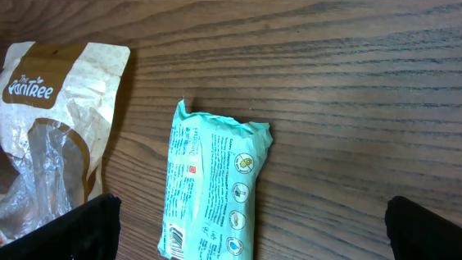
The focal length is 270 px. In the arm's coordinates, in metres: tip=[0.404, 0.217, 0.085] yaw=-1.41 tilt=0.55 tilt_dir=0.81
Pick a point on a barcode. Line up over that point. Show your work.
Barcode: at (175, 234)
Where the gripper would land: (306, 163)
Gap right in the image: about -0.091 m
Gap up in the image: about -0.055 m
Image right, in the arm's axes = (cos(yaw), sin(yaw)) = (cos(-1.41), sin(-1.41)) = (0.160, -0.987)
Image up, in the arm's axes = (-sin(yaw), cos(yaw)) = (0.987, 0.160)
Move = gap right * image right + gap up * image up = -0.091 * (0.160, -0.987) + (-0.055) * (0.987, 0.160) = (-0.069, 0.081) m
New position = tip + move = (0.404, 0.217) + (-0.069, 0.081) = (0.335, 0.298) m
Distance to move = sqrt((-0.069)^2 + 0.081^2) = 0.106 m
Lined up already (within 0.02 m)? 0.106 >= 0.02, so no
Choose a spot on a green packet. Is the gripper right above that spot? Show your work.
Green packet: at (217, 153)
Where the gripper would land: (306, 163)
Gap right in the image: about -0.055 m
Gap up in the image: about 0.007 m
Image right, in the arm's axes = (cos(yaw), sin(yaw)) = (cos(-1.41), sin(-1.41)) = (0.160, -0.987)
Image up, in the arm's axes = (-sin(yaw), cos(yaw)) = (0.987, 0.160)
Move = gap right * image right + gap up * image up = -0.055 * (0.160, -0.987) + 0.007 * (0.987, 0.160) = (-0.002, 0.055) m
New position = tip + move = (0.404, 0.217) + (-0.002, 0.055) = (0.402, 0.272) m
Distance to move = sqrt((-0.002)^2 + 0.055^2) = 0.055 m
Lined up (within 0.02 m)? 0.055 >= 0.02, so no
